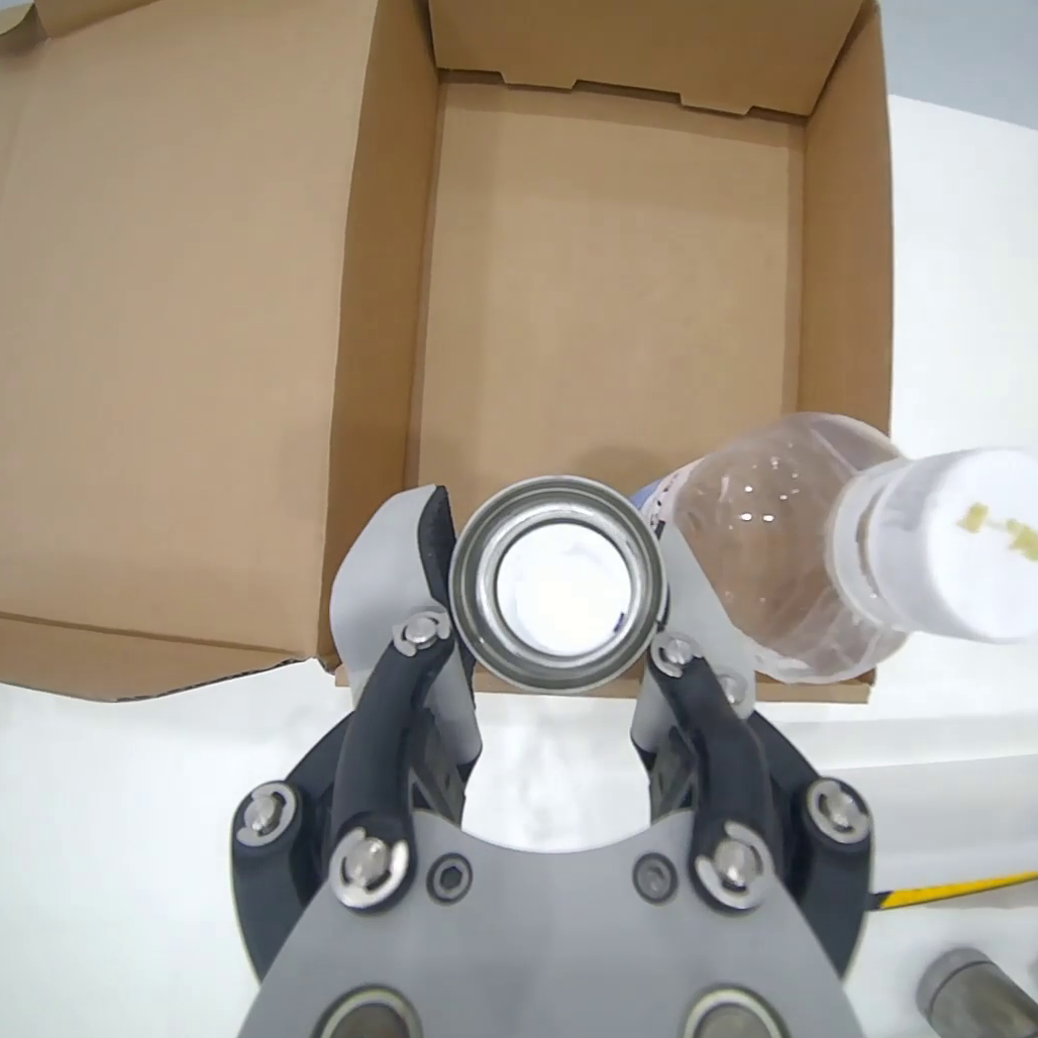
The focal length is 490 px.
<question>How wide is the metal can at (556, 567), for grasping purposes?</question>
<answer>4.6 centimeters</answer>
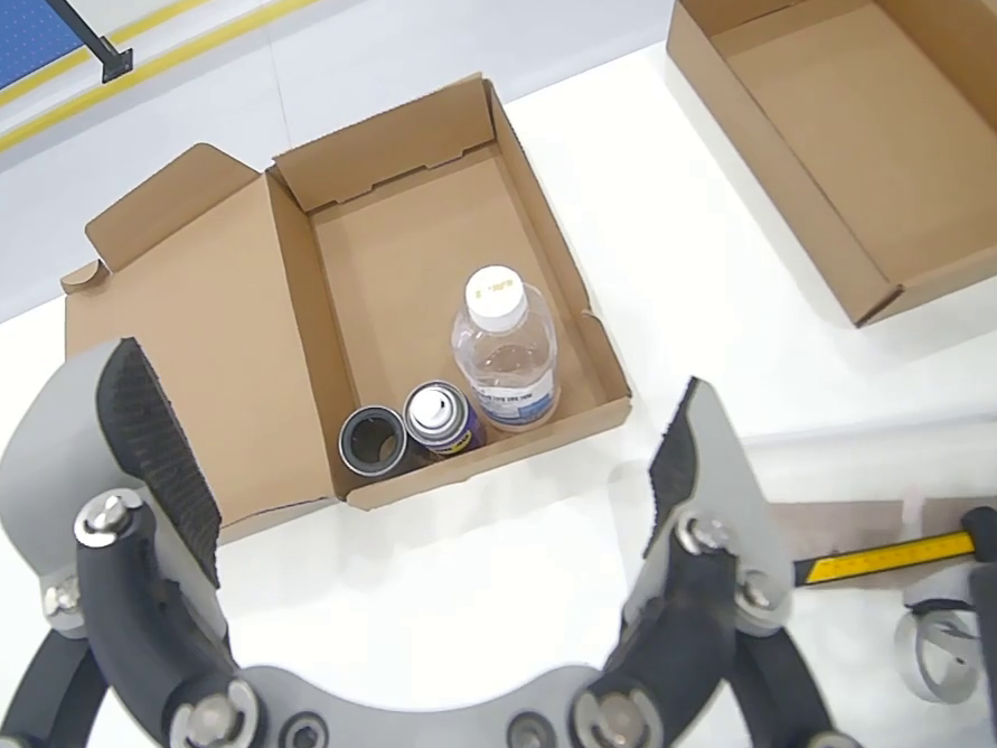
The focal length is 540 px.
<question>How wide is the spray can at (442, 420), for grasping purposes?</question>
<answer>4.1 centimeters</answer>
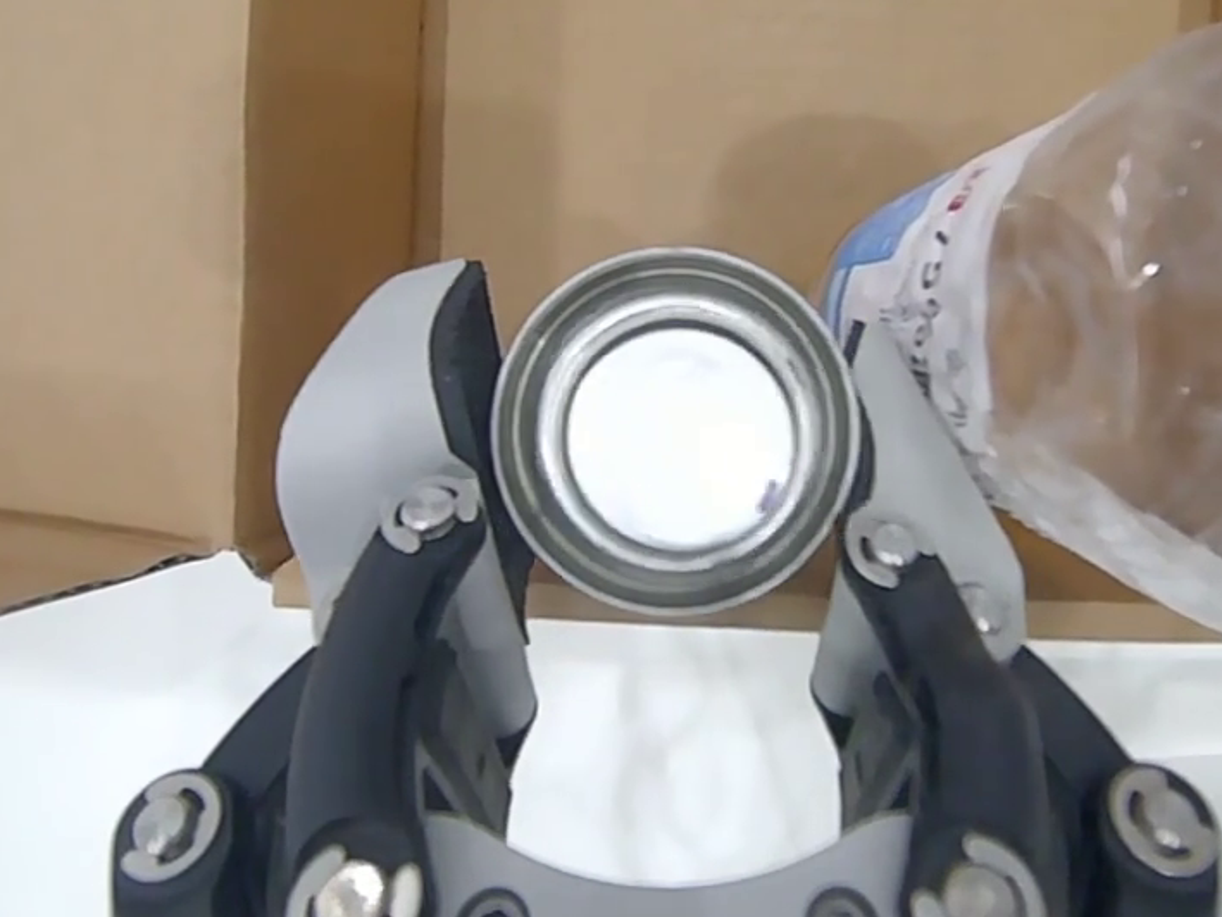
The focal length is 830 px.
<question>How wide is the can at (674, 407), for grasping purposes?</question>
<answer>4.6 centimeters</answer>
